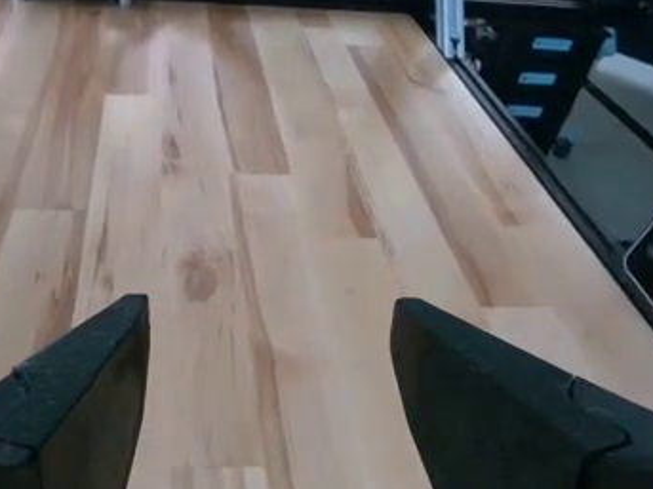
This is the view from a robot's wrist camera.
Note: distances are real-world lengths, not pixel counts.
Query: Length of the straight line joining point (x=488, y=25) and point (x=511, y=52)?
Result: 1.8 inches
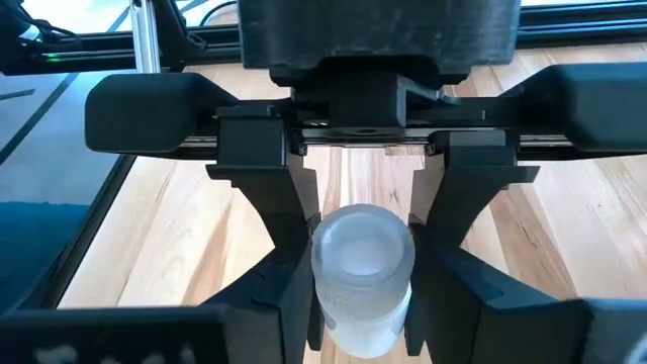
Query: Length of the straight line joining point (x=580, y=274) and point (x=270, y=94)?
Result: 14.0 inches
